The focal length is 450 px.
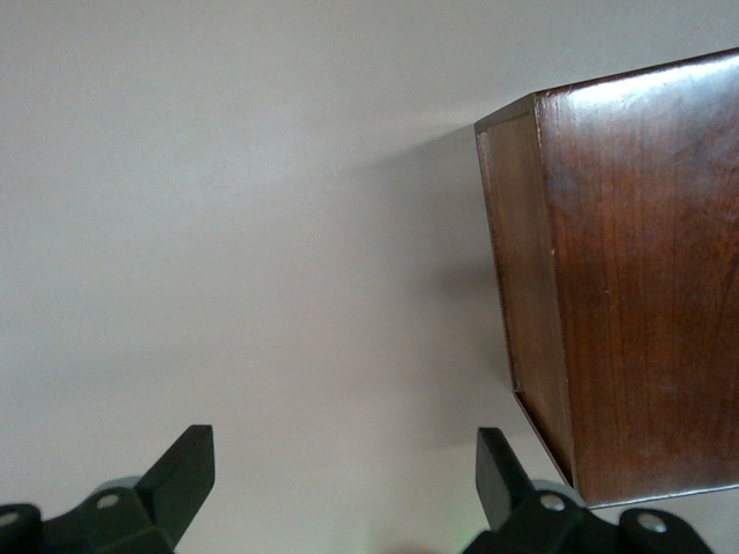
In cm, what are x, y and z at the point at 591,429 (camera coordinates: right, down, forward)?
(17.9, 12.1, 36.4)

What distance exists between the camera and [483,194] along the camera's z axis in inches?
20.80

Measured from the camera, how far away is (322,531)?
0.65m

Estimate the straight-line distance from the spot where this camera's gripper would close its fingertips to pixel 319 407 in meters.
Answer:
0.46

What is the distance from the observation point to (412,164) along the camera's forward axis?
1.720 ft

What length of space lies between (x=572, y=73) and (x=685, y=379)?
343 millimetres

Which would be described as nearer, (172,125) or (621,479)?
(621,479)

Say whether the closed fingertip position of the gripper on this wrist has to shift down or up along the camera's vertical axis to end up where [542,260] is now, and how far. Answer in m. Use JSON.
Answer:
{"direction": "up", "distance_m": 0.080}

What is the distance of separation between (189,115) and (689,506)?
0.84 m

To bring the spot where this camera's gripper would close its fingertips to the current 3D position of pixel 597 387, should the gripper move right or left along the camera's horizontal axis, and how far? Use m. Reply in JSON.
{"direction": "right", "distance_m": 0.189}

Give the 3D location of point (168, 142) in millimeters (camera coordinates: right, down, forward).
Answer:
(-243, -165, 527)

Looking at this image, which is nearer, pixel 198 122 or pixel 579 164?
pixel 579 164

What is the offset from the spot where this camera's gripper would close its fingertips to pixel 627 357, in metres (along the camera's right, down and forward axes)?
(0.210, -0.003, 0.184)

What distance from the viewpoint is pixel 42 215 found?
55.2cm

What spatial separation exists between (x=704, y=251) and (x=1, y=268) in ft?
2.50

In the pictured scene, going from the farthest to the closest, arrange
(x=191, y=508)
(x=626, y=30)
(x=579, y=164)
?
(x=626, y=30), (x=579, y=164), (x=191, y=508)

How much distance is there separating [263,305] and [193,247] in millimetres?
113

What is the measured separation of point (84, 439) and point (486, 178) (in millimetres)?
645

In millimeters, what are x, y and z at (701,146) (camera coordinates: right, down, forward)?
(230, -95, 310)

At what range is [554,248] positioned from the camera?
0.33m

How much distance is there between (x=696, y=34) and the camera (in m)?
0.48

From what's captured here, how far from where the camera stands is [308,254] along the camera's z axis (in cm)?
55.4

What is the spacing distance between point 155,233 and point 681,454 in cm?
59.4

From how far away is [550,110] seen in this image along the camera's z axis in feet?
1.01

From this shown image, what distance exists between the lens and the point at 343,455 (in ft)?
2.03

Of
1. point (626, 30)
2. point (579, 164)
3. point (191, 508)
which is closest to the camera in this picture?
point (191, 508)
